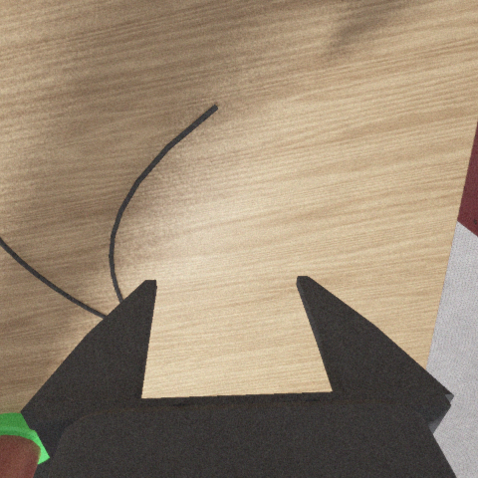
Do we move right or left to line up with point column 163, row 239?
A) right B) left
B)
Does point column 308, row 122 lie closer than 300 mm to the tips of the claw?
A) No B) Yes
B)
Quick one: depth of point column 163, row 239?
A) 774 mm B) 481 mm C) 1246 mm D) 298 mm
D)
